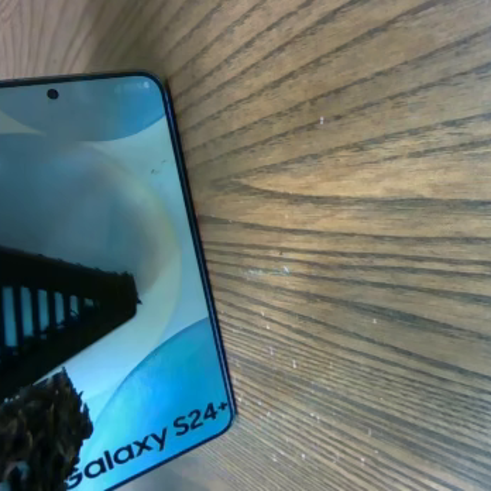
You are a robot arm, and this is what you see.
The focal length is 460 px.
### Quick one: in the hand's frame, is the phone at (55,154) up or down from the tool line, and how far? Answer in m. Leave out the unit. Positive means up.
0.032

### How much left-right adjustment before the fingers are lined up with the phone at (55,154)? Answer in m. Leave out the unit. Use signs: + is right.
-0.087

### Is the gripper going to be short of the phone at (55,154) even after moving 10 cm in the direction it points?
No.

